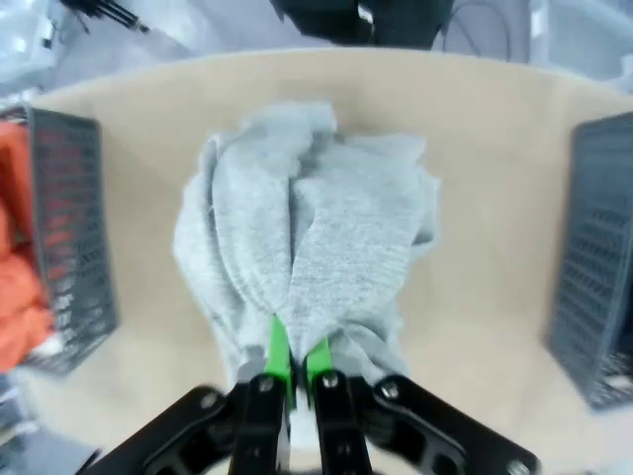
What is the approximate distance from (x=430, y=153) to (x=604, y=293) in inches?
8.73

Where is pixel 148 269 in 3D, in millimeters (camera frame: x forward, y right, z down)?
(404, -202, 27)

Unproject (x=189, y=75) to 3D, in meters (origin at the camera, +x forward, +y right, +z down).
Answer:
(0.345, -0.138, -0.186)

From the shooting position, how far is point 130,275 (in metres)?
0.409

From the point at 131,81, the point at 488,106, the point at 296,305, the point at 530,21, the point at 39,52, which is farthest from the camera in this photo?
the point at 39,52

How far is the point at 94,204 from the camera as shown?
371 millimetres

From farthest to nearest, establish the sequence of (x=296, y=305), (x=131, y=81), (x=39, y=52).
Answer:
(x=39, y=52), (x=131, y=81), (x=296, y=305)

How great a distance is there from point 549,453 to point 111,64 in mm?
1807

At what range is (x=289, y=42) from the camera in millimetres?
1113

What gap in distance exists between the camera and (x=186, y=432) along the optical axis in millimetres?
84

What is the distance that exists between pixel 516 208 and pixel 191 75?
0.377 metres

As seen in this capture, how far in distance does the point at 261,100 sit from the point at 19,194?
26.7 centimetres

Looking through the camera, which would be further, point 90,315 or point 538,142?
point 90,315

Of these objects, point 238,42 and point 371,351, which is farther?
point 238,42

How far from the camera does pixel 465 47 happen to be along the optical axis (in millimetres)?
1073

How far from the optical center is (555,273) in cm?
35.3

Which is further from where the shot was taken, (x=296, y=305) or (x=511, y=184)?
(x=511, y=184)

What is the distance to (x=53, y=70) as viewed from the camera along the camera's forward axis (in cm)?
122.2

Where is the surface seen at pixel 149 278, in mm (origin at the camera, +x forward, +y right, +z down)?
(406, -202, 38)

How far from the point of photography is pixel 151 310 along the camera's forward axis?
417 millimetres

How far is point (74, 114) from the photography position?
367mm

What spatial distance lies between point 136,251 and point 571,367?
1.689ft

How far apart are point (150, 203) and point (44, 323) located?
18.9 centimetres
